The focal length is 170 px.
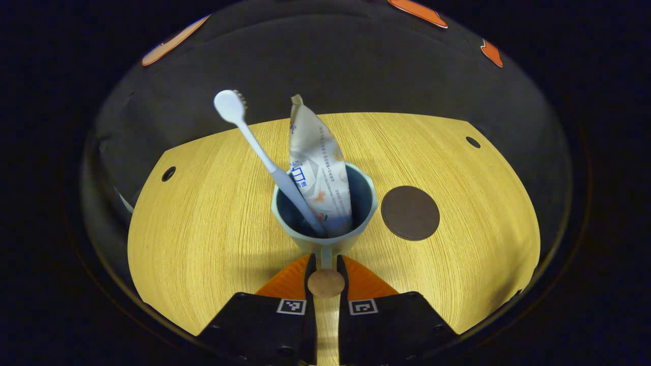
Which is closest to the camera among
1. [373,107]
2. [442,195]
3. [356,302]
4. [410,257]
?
[356,302]

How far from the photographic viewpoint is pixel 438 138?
36.7 cm

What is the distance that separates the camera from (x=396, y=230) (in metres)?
0.220

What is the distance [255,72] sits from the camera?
0.235 meters

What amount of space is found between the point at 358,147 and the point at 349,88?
0.161m

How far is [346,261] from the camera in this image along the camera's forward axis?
0.124 metres

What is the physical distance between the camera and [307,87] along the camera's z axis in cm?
29.3

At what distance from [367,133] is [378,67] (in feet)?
0.624

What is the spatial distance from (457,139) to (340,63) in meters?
0.427

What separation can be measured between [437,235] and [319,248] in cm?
20.3

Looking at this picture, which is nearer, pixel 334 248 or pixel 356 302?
pixel 356 302

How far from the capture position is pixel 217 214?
0.253 metres

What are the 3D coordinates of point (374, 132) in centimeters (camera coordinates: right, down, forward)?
(12.5, -15.0, 37.0)

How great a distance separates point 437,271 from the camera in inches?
6.75

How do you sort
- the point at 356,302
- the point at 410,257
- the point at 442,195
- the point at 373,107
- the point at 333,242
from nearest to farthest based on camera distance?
the point at 356,302, the point at 333,242, the point at 410,257, the point at 442,195, the point at 373,107

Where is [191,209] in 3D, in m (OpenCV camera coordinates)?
(-0.283, 0.057, 0.260)

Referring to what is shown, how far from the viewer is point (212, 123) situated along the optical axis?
0.338 meters

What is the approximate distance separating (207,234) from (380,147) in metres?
0.408

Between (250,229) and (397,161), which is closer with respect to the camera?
(250,229)

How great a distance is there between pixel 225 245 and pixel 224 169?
0.671ft

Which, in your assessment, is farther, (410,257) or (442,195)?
(442,195)

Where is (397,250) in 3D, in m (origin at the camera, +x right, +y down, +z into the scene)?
(0.107, 0.106, 0.203)

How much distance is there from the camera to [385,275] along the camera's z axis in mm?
181
